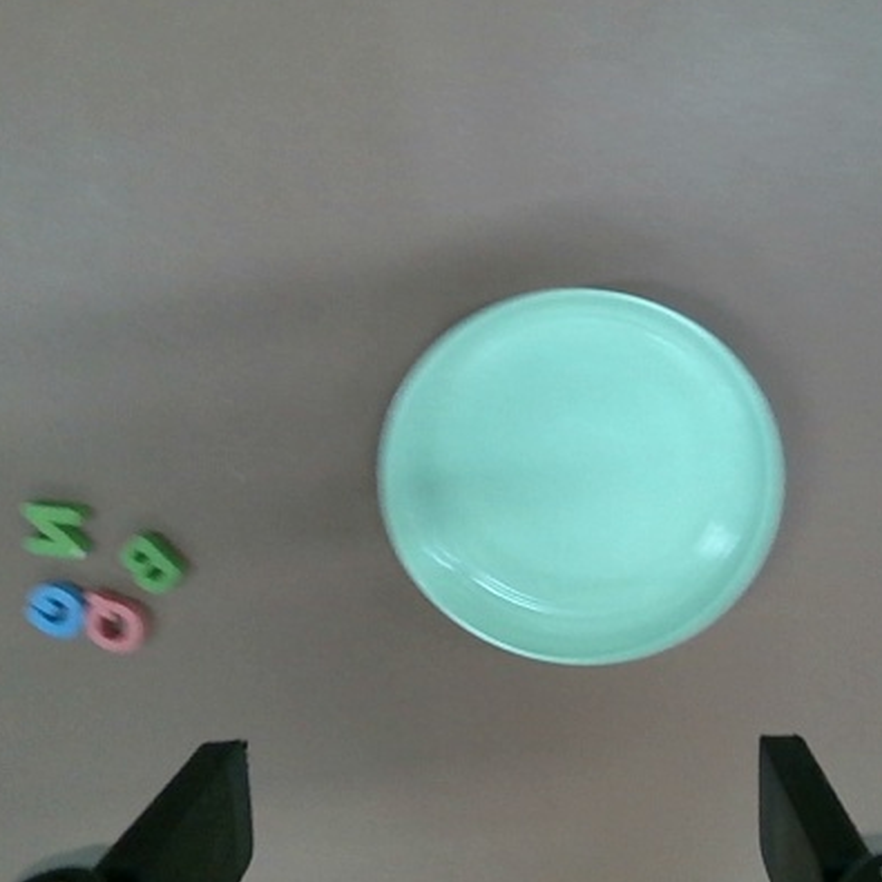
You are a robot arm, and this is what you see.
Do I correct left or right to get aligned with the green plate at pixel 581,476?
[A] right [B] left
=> [A]
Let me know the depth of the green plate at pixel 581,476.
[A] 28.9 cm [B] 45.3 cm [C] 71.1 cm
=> [B]
